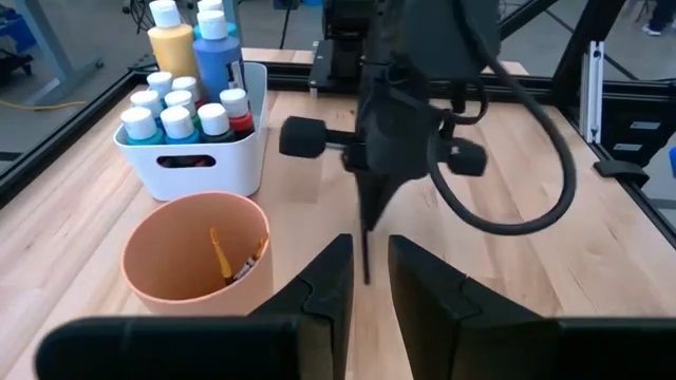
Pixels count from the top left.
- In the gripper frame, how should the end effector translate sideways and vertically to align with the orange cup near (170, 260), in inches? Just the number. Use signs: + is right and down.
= -4.4, 2.1
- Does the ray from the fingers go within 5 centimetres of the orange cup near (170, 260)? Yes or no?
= no
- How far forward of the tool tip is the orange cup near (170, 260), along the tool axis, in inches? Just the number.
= 3.2
